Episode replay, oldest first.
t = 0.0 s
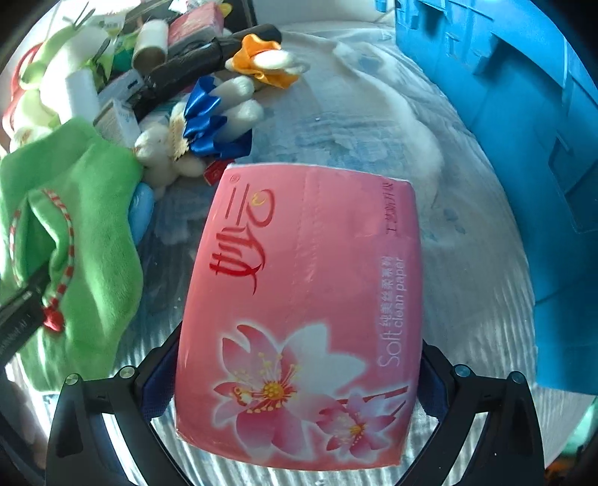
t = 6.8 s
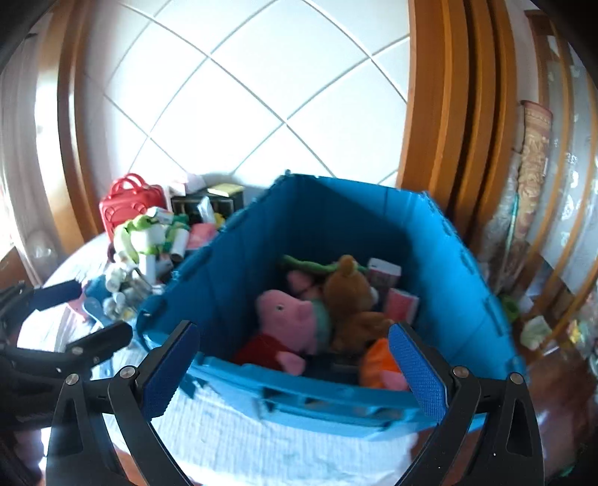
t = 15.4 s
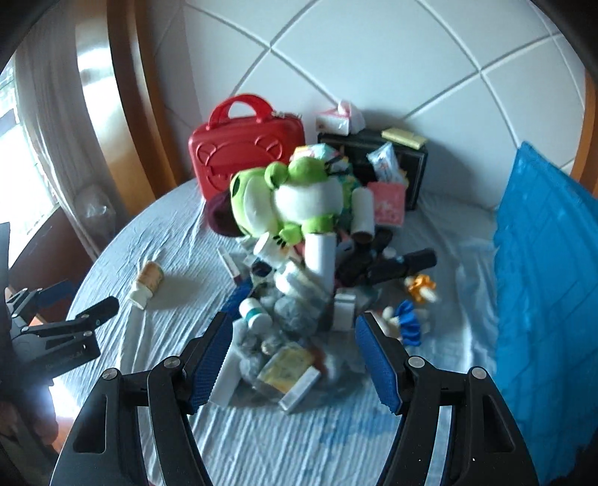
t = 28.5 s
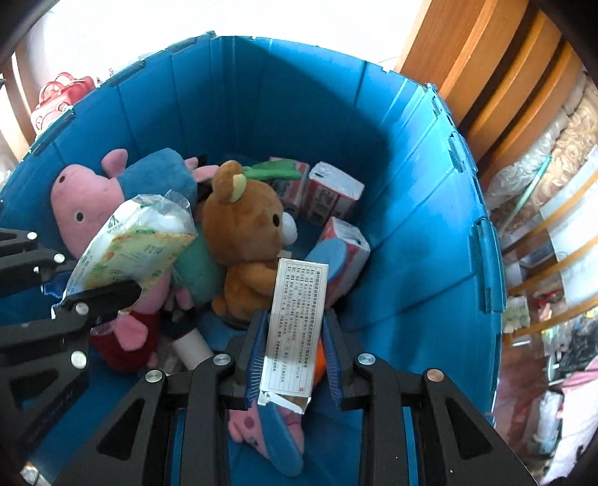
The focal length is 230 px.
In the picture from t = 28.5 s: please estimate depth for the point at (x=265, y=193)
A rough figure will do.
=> Its depth is about 24 cm.
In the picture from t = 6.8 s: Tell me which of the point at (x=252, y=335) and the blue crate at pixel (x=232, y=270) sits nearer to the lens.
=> The blue crate at pixel (x=232, y=270), by the look of it.
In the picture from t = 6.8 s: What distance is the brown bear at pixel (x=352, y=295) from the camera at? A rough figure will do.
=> That's 41 cm.
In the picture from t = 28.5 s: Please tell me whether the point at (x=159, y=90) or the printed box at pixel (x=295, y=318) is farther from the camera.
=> I'd go with the point at (x=159, y=90).
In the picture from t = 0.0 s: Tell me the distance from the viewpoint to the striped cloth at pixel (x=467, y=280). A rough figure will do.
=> About 10 cm from the camera.
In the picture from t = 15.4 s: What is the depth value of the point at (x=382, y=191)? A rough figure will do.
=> The camera is 44 cm from the point at (x=382, y=191).
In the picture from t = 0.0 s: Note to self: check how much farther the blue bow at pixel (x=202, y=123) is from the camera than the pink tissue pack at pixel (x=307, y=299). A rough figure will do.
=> It's 5 cm farther away.
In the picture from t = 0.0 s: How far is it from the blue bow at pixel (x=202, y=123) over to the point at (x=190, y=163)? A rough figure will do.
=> Looks like 3 cm.
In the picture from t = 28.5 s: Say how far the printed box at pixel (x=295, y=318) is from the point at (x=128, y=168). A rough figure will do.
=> It comes to 23 cm.
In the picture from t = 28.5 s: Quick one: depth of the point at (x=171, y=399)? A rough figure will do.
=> About 6 cm from the camera.
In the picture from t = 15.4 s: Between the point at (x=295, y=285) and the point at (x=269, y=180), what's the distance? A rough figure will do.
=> Roughly 16 cm.
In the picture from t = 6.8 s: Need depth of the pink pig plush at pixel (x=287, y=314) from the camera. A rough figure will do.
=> 37 cm.
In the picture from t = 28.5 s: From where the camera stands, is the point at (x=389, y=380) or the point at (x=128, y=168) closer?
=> Should be the point at (x=389, y=380).
